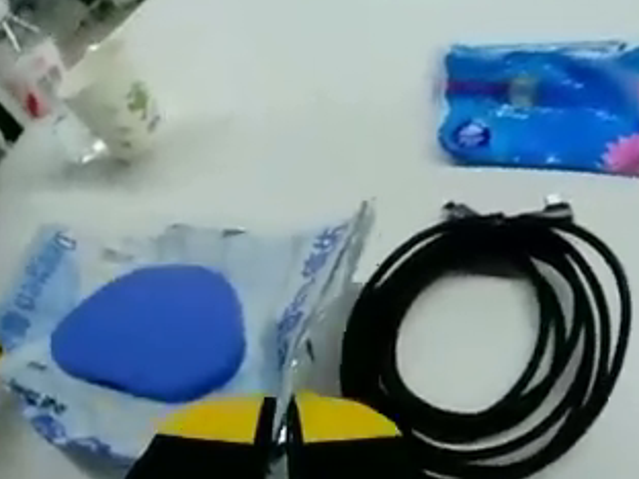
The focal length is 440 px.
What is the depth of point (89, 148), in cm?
37.8
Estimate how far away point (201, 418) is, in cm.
8.8
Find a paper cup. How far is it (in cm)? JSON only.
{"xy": [105, 91], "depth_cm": 29.6}
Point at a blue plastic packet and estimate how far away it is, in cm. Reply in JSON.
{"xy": [564, 105], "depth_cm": 19.8}
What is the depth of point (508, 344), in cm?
14.6
